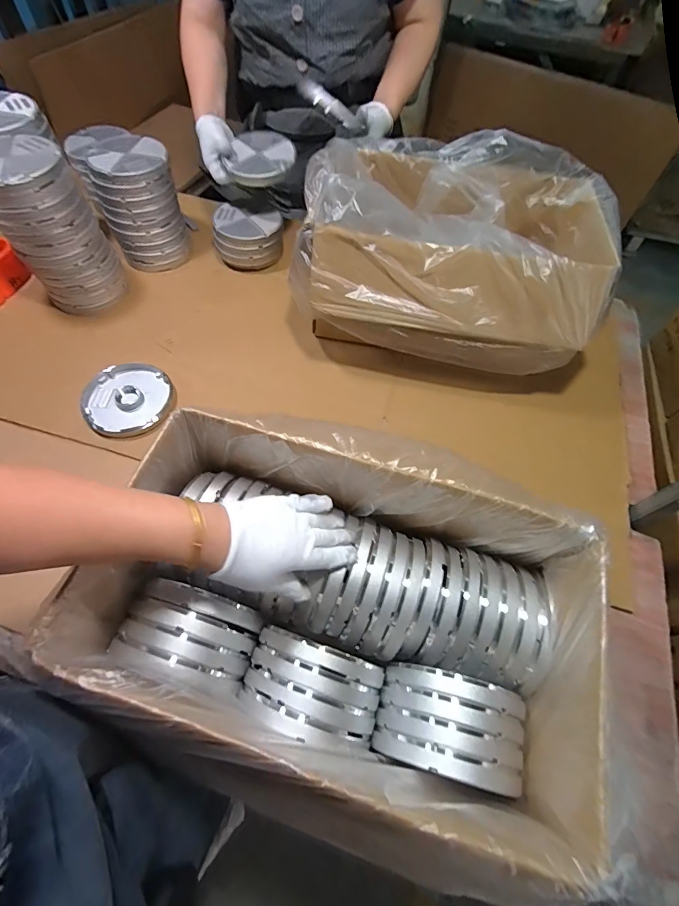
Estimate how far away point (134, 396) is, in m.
0.64
